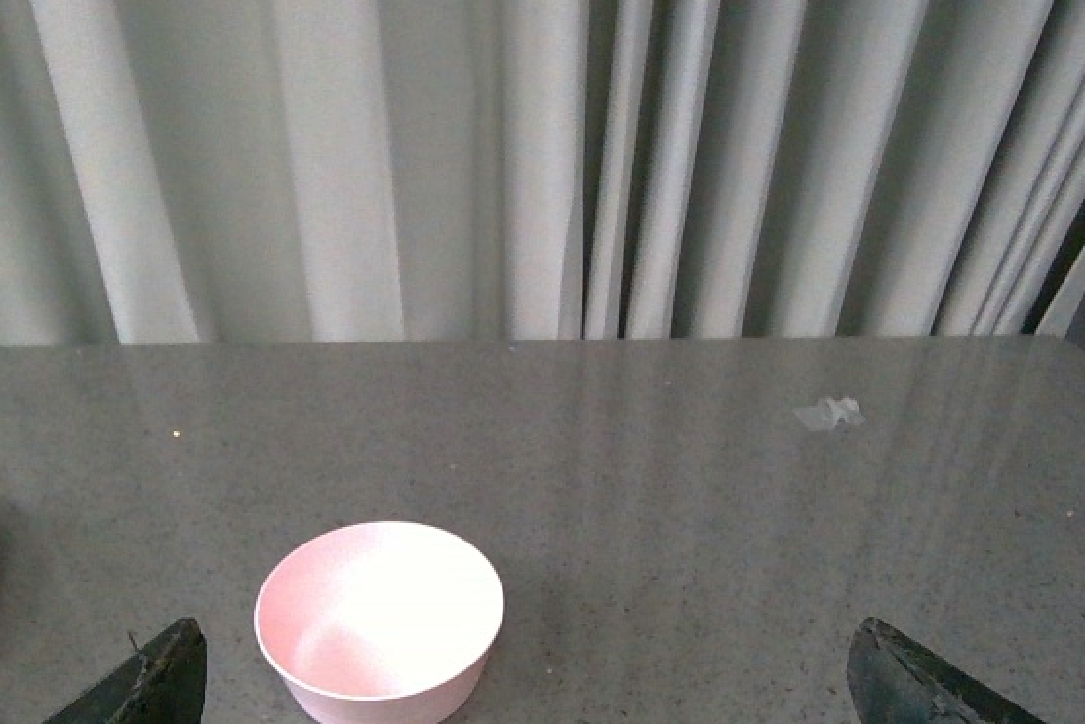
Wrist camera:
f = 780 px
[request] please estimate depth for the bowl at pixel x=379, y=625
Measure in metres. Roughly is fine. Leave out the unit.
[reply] 0.43
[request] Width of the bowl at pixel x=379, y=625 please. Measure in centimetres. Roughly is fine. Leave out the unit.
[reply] 12
